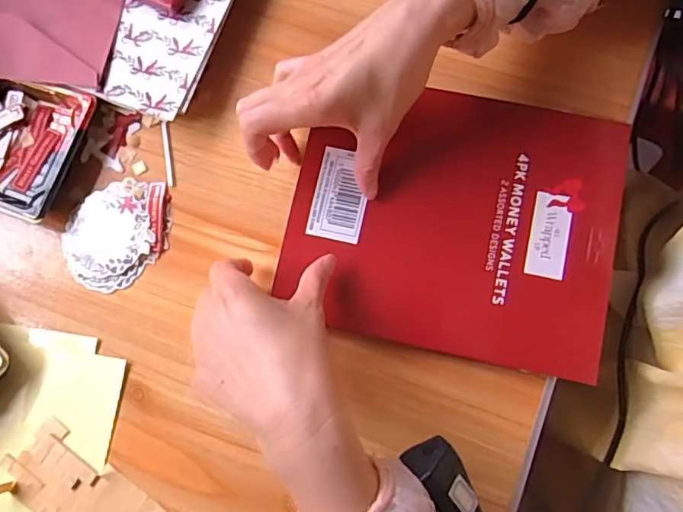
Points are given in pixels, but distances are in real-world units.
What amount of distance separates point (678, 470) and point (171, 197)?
397 mm

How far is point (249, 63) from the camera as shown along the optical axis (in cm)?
45.5

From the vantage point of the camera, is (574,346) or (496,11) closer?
(496,11)

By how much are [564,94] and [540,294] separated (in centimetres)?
16.1

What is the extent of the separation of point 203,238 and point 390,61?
20.0 cm

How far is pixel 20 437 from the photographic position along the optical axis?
409 mm

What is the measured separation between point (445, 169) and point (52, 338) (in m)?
0.332

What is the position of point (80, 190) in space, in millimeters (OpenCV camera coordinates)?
(-217, -55, 446)

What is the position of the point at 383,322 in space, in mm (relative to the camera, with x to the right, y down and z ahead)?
(30, 48, 387)

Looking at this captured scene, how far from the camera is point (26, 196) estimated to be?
45.1 centimetres

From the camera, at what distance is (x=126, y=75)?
43.7 cm

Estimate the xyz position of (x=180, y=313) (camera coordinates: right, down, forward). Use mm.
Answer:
(-125, 45, 417)

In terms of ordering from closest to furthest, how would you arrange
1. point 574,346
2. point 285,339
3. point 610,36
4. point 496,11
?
point 285,339 → point 496,11 → point 574,346 → point 610,36

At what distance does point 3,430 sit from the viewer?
16.19 inches

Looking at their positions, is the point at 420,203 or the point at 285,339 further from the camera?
the point at 420,203

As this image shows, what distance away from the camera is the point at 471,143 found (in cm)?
40.1

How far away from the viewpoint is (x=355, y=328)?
39.0 centimetres

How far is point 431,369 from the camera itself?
0.388m

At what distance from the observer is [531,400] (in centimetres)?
37.6

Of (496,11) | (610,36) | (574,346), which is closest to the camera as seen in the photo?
(496,11)

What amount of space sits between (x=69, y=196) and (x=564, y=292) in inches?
15.56

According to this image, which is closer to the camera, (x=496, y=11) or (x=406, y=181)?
(x=496, y=11)

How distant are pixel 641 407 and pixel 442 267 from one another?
0.183 meters
